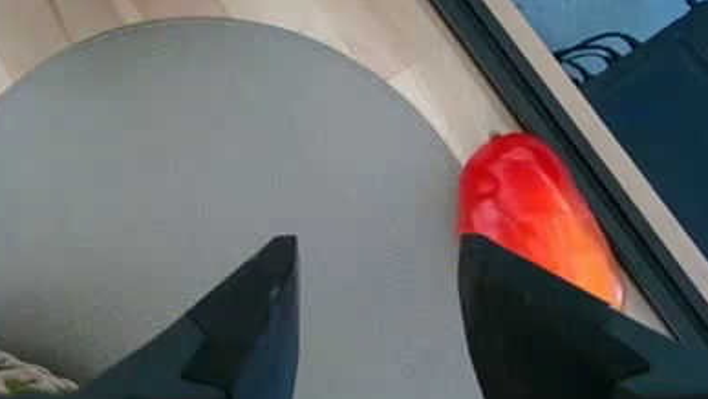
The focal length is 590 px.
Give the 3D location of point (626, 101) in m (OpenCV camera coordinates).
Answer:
(0.289, -0.105, 0.635)

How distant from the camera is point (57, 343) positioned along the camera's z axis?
345mm

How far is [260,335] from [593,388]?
0.04 m

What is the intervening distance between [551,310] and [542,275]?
0.01 meters

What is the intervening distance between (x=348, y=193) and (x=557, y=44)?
858mm

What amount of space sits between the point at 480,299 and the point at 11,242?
341mm

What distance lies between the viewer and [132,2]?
1.154 ft

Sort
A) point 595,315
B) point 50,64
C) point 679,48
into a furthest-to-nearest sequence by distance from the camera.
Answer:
point 679,48
point 50,64
point 595,315

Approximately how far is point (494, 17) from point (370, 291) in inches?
6.48

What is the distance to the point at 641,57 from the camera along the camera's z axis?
63.8 centimetres

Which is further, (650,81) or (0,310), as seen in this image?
(650,81)

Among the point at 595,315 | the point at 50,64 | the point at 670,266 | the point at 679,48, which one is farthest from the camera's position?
the point at 679,48

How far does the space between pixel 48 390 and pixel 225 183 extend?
0.14 m

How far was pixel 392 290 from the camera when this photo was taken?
1.074 feet

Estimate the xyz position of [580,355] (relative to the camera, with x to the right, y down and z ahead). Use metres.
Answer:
(0.026, 0.018, 0.069)

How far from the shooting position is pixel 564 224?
0.896 ft

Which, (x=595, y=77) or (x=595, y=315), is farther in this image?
(x=595, y=77)

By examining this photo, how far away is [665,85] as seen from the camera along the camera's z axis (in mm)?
632

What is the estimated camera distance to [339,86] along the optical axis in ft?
1.10

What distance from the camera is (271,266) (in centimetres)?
8.9

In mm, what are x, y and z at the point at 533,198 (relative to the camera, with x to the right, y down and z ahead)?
(82, -1, 275)

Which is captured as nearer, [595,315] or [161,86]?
[595,315]

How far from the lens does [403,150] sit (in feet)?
1.08
